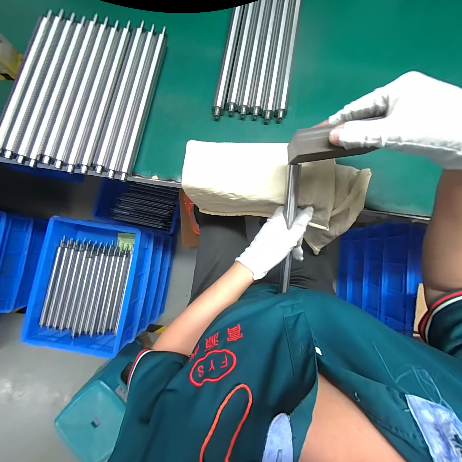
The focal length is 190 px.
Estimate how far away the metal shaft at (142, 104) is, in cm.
31.6
